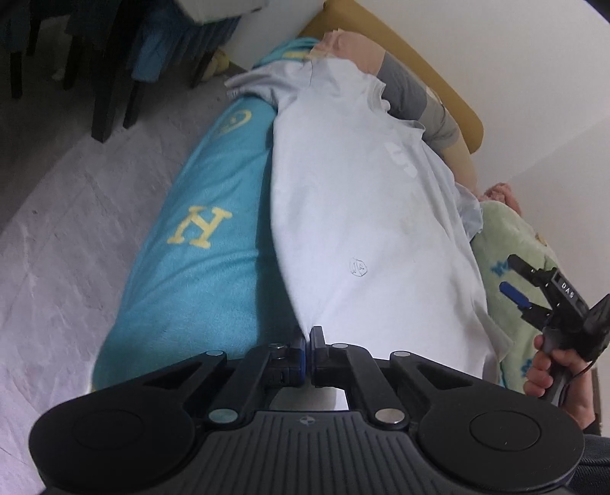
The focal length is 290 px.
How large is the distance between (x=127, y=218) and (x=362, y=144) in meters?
0.52

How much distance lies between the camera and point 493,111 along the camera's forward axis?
0.92m

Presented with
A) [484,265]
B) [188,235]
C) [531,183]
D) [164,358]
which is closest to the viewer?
[164,358]

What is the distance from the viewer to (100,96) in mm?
434

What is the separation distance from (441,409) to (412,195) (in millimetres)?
457

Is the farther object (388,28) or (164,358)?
(388,28)

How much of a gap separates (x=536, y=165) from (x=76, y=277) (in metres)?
1.81

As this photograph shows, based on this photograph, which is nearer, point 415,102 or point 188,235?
point 188,235

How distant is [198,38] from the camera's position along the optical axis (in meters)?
0.54

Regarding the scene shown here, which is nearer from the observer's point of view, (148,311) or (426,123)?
(148,311)

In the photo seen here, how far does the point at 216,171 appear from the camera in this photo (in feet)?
0.86

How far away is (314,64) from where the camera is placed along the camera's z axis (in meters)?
0.45

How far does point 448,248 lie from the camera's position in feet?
1.45

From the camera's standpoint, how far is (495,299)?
534 millimetres

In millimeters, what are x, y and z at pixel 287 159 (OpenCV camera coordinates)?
(-25, -109, 282)

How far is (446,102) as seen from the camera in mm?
854

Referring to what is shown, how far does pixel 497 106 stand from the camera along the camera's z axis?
895 mm

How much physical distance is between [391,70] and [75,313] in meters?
0.90

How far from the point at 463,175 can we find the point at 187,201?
781mm

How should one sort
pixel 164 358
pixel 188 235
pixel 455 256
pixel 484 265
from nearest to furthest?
pixel 164 358
pixel 188 235
pixel 455 256
pixel 484 265

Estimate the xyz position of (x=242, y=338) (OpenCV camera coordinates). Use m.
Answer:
(-0.048, 0.053, 0.190)

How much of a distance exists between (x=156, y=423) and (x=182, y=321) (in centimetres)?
13.9

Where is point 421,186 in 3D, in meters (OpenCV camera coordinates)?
(0.220, -0.153, 0.521)
